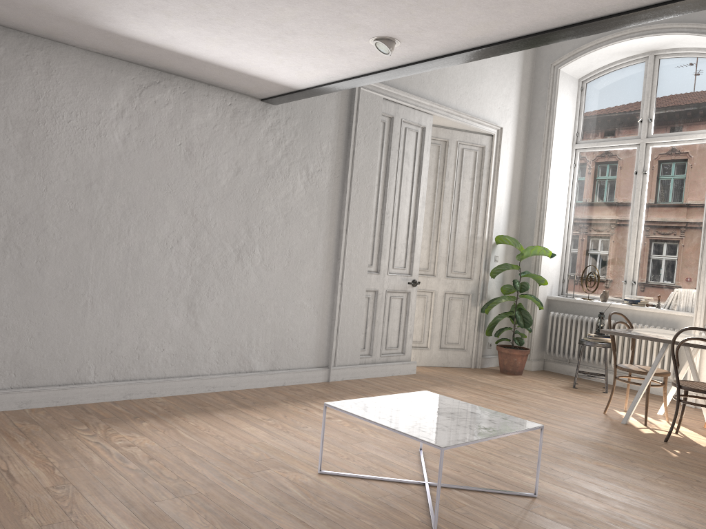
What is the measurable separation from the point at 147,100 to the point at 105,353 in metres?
1.88

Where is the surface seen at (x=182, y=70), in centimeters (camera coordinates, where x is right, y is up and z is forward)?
(-125, 146, 449)

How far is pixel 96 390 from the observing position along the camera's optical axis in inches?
173

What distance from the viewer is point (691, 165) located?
6.81m

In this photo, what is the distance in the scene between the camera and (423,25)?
3.23 metres

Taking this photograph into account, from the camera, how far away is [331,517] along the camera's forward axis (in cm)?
282

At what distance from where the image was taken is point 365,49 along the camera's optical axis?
368 cm

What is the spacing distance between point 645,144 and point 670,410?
3.11 metres

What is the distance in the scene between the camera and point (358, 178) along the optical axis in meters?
5.95

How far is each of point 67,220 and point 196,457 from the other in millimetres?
1920

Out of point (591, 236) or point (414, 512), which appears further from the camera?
point (591, 236)

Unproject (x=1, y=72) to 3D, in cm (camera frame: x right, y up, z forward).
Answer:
(-223, 125, 388)

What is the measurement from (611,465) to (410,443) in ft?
4.31

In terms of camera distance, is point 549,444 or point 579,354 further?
point 579,354

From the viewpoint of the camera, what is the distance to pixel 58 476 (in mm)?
3010

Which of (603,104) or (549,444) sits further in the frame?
(603,104)

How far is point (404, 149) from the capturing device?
20.9ft

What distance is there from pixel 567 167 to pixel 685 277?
1967mm

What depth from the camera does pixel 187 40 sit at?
12.5 ft

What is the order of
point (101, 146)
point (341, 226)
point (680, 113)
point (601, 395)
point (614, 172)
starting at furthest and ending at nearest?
1. point (614, 172)
2. point (680, 113)
3. point (601, 395)
4. point (341, 226)
5. point (101, 146)

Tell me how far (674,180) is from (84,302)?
6.25 meters

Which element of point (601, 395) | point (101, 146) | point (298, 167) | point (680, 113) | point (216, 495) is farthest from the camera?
point (680, 113)

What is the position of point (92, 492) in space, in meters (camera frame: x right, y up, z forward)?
(-1.22, -1.04, 2.87)
